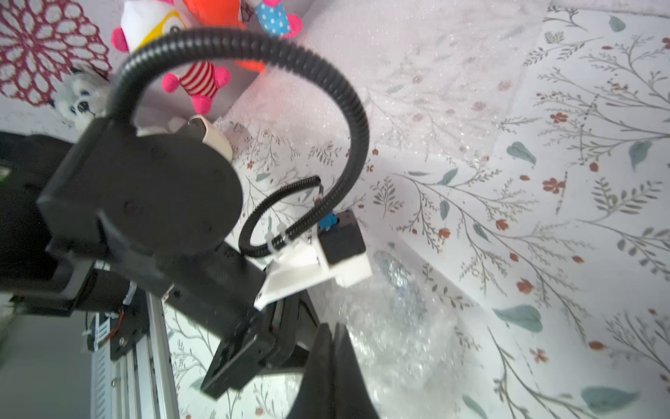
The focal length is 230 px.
From the viewpoint of this shot, is the surface at column 356, row 20 under 200 millimetres away?
Answer:
No.
From this vantage point, how far off is the wrap at column 399, row 333?
Answer:
It's 228 millimetres away.
Depth reading at the surface at column 580, row 166?
Answer:
231 millimetres, roughly.
